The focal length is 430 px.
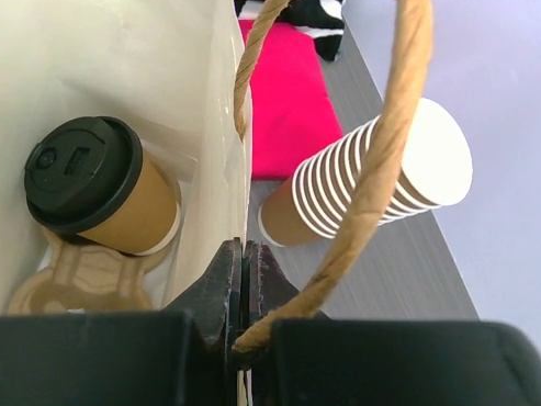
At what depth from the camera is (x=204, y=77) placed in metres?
0.245

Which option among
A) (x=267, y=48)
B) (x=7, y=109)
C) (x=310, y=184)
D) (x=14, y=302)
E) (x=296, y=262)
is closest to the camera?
(x=7, y=109)

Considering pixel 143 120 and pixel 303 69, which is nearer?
pixel 143 120

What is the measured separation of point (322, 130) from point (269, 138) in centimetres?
9.0

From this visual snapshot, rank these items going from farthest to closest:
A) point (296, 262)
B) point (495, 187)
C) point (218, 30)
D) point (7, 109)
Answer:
point (495, 187), point (296, 262), point (7, 109), point (218, 30)

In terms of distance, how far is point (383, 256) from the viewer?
59.9 cm

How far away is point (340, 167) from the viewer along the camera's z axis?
0.367 metres

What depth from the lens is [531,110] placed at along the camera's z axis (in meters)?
0.558

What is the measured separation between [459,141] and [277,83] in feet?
0.880

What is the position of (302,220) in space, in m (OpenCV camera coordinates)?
(0.031, 0.017, 0.422)

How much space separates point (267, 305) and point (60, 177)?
0.211m

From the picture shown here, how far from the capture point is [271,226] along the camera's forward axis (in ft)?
1.570

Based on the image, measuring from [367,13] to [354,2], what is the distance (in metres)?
0.032

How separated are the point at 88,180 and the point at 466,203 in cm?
56.7

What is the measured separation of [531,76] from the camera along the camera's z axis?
1.805ft

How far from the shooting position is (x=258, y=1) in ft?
1.834

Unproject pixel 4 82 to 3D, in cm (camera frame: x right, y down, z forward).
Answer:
(-14.5, -6.5, 22.7)

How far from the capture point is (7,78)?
0.746 ft

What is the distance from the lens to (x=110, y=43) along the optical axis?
243 millimetres

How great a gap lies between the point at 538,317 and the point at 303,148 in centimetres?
41.0

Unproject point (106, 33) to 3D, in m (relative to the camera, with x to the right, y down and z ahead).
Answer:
(-0.092, -0.095, 0.237)

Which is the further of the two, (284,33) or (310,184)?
(284,33)

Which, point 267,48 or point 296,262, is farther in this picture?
point 267,48
